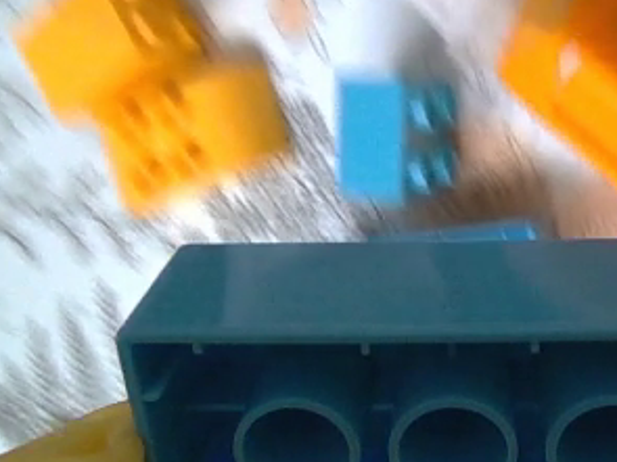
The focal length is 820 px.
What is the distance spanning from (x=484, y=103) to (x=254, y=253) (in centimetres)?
14.3

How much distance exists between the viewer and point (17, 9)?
306 mm

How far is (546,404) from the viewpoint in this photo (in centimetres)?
8.1

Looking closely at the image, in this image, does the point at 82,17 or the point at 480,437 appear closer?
the point at 480,437

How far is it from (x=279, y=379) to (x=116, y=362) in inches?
9.25

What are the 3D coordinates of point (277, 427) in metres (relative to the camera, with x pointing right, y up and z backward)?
(-0.003, -0.021, -0.092)

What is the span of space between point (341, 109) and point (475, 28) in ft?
0.149

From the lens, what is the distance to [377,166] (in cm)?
20.9

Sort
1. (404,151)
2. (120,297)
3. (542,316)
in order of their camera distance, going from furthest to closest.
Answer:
(120,297), (404,151), (542,316)

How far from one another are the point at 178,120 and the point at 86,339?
0.104m

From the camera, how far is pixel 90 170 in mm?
301

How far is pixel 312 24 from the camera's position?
0.247 meters

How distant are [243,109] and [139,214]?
0.065 meters

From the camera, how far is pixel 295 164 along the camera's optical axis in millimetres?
258

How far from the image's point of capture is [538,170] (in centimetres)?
21.9

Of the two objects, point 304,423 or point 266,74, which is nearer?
point 304,423

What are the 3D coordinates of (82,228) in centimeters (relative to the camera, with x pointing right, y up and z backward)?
(-7.9, 0.2, -30.7)

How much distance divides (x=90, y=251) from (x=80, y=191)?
0.86 inches

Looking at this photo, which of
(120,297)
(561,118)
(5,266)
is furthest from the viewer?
(5,266)

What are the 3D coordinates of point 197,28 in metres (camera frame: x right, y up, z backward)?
(-0.035, 0.065, -0.263)

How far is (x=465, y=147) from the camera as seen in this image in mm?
228

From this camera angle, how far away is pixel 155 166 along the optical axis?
0.260 metres

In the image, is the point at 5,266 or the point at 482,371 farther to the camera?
the point at 5,266
